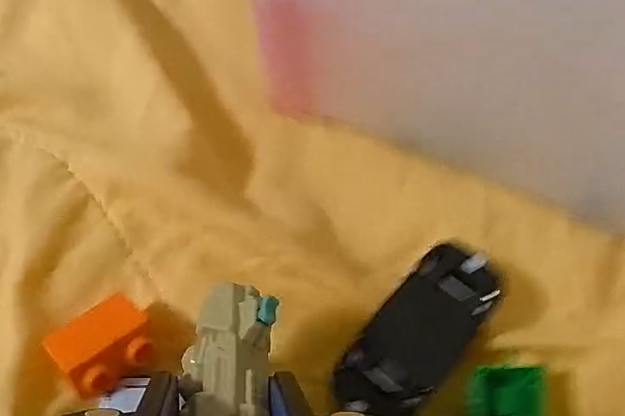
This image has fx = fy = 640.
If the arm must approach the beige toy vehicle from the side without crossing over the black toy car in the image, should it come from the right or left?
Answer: Left.
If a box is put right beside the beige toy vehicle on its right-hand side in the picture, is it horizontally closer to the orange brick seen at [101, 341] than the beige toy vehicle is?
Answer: No.
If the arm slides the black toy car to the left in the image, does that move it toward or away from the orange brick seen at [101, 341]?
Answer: Toward.
